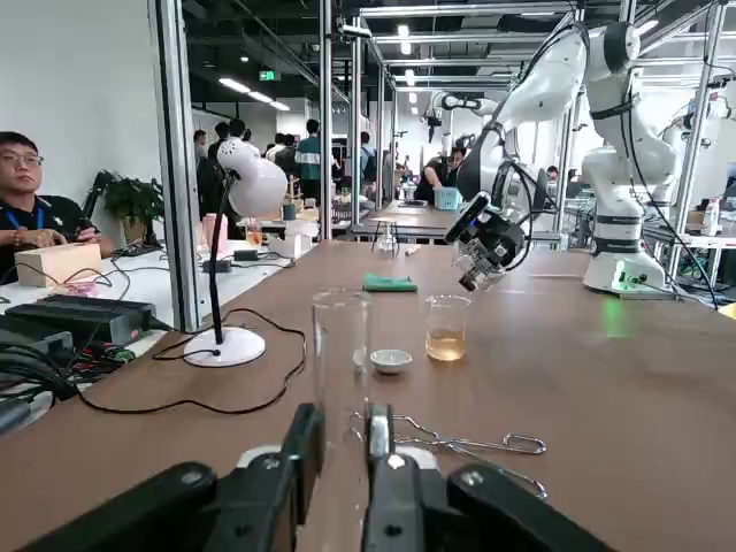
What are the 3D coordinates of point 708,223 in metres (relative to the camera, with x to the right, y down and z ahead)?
(1.917, -0.332, 2.500)

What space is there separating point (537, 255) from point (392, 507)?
1773 millimetres

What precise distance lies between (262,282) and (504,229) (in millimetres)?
746

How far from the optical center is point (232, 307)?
1.042 m

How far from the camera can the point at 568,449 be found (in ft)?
1.708

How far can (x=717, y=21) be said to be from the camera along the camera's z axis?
234.1 centimetres

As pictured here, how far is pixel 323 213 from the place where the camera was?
216.0 centimetres

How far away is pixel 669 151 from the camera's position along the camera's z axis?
1089 mm

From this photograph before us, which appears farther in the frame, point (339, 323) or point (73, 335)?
point (73, 335)

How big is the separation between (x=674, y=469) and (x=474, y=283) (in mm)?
443

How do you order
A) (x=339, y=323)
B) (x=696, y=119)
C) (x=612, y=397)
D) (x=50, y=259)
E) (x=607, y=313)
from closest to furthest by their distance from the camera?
(x=339, y=323) → (x=612, y=397) → (x=607, y=313) → (x=50, y=259) → (x=696, y=119)

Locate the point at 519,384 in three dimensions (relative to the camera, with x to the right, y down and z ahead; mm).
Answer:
(228, 156, 679)

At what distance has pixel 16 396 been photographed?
60.5 cm

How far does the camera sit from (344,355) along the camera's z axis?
0.138 metres

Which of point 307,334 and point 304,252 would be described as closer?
point 307,334

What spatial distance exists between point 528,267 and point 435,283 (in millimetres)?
430

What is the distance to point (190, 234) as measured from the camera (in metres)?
0.837

